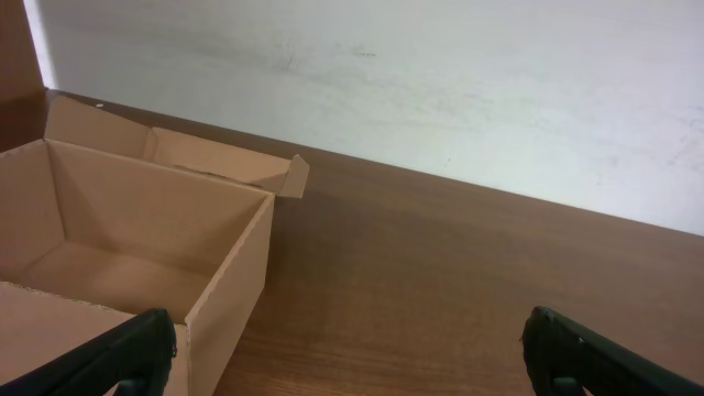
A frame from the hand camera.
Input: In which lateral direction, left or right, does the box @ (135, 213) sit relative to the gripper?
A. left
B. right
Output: A
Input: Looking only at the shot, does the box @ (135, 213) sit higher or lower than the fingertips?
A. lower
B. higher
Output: B
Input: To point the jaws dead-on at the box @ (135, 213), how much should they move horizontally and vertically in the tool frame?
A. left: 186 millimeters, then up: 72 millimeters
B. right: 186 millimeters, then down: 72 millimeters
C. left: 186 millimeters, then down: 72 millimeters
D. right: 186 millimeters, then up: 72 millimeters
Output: C
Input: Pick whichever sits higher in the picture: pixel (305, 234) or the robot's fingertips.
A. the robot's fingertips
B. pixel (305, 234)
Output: B
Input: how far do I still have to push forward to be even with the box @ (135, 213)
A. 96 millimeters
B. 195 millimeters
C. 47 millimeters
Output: B
